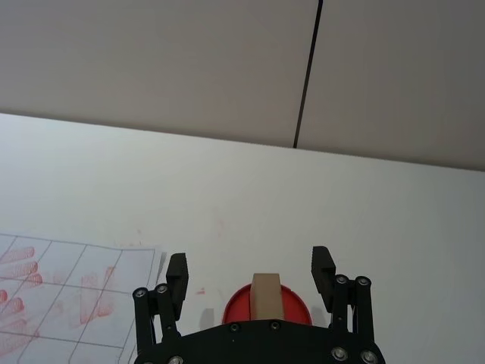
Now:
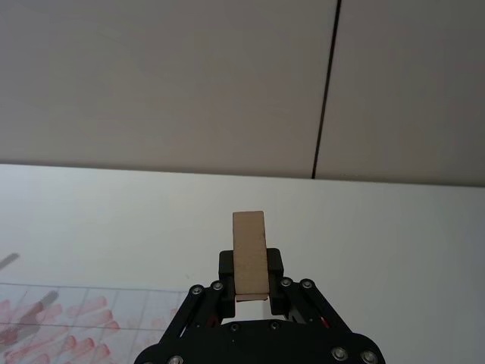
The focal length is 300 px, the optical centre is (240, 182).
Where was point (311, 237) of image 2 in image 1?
[282, 206]
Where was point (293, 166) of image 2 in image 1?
[273, 134]
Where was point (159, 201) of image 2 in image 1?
[120, 156]
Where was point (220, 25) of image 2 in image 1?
out of view
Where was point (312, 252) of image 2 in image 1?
[282, 221]
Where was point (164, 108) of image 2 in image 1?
[133, 52]
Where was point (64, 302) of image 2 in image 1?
out of view
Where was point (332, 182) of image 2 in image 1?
[314, 154]
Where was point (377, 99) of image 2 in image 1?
[369, 57]
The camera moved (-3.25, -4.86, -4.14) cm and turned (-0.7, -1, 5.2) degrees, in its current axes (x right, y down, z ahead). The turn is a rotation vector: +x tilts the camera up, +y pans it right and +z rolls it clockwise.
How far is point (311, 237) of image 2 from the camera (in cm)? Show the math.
Match in image 1: (282, 206)
Lens distortion: small
Corrected for the turn = (282, 206) rotated by (0.7, 1, -5.2) degrees = (289, 198)
Disparity in y = 198 - 237 = -39 px
Pixels from centre = 198 - 182 = 16 px
Depth = (focal length * move down - pixels from centre * move ahead) / disparity = (300 * (-4.86) - 16 * (-4.14)) / (-39) = (-1458 - (-66.24)) / (-39) = -1391.76 / (-39) = 35.7 cm
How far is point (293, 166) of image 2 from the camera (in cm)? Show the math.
Match in image 1: (273, 134)
Lens distortion: small
Corrected for the turn = (273, 134) rotated by (0.7, 1, -5.2) degrees = (274, 127)
Disparity in y = 127 - 166 = -39 px
Pixels from centre = 127 - 182 = -55 px
Depth = (focal length * move down - pixels from centre * move ahead) / disparity = (300 * (-4.86) - (-55) * (-4.14)) / (-39) = (-1458 - 227.7) / (-39) = -1685.7 / (-39) = 43.2 cm
